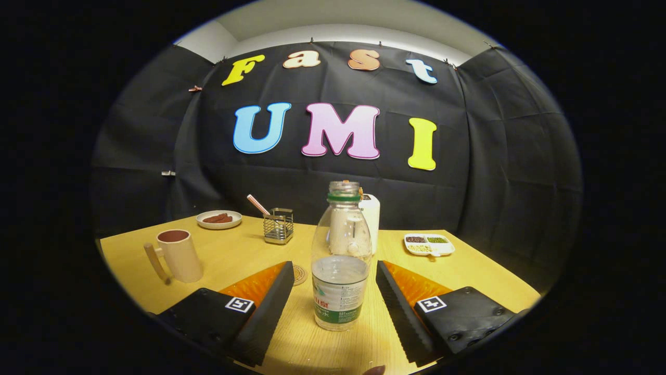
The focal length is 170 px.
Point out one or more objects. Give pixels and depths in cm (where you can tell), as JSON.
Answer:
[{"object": "plastic bottle", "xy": [341, 260], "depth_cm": 13.5}, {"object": "beige cup", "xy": [177, 255]}, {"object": "white container", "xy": [371, 219], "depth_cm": 39.4}, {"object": "wire holder", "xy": [278, 226]}, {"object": "round coaster", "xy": [299, 275], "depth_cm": 30.0}, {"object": "wooden tabletop", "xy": [468, 276], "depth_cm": 26.0}]

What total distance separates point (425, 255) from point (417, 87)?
37.27 inches

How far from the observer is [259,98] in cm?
71.2

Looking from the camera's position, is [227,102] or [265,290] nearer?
[265,290]

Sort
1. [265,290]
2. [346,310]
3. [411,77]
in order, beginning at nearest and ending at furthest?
[265,290]
[346,310]
[411,77]

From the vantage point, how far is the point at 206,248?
34.2cm

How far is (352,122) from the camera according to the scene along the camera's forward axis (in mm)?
710

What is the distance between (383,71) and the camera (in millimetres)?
683

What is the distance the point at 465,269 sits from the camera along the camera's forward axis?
0.291 metres

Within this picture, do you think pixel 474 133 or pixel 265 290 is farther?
pixel 474 133

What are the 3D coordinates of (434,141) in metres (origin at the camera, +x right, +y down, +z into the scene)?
(0.481, -0.303, 0.719)

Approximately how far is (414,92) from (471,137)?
1.434 feet

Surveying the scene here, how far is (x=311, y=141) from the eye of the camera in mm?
722

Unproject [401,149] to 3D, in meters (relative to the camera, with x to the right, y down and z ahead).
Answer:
(0.289, -0.235, 0.724)

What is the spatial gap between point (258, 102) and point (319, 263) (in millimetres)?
946

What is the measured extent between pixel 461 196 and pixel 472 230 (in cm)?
23.6

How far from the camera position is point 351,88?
697 millimetres

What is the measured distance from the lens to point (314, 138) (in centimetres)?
72.1
